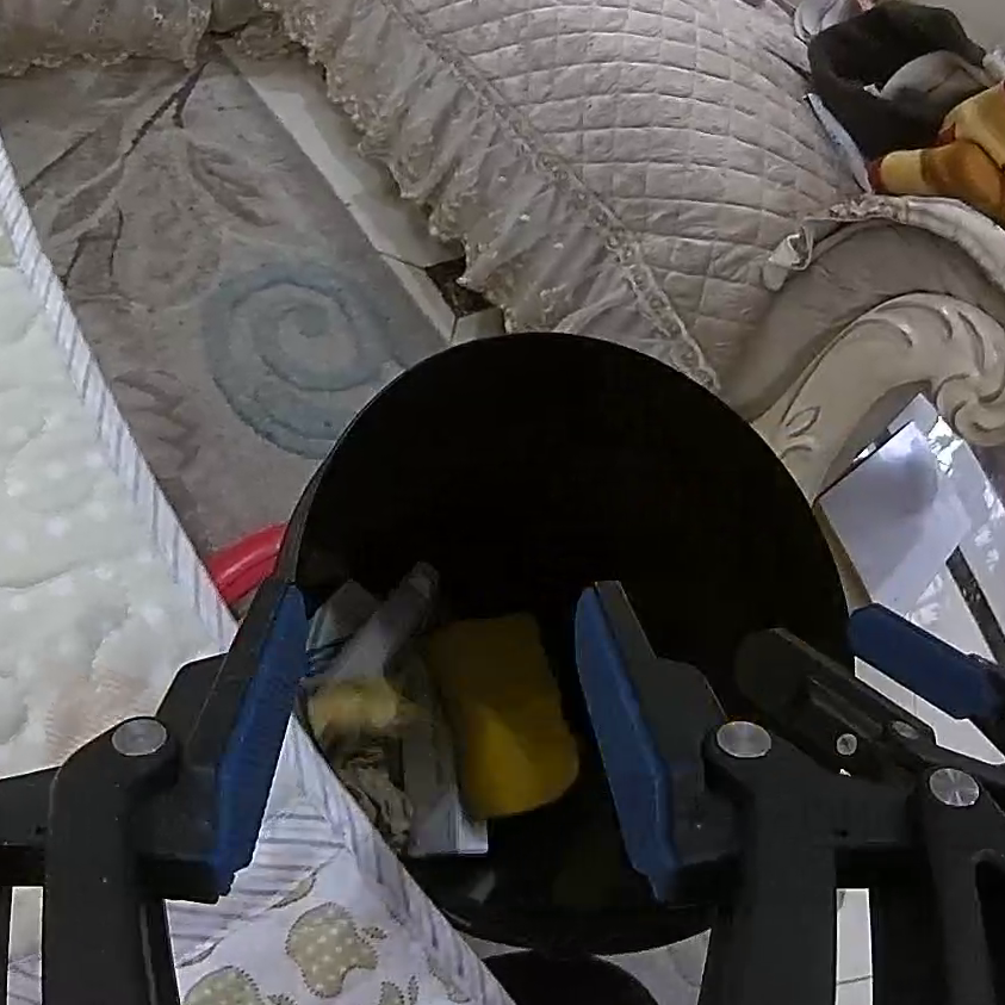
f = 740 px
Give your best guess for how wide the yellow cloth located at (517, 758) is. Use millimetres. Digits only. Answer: 54
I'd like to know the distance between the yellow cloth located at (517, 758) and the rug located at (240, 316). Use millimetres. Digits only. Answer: 592
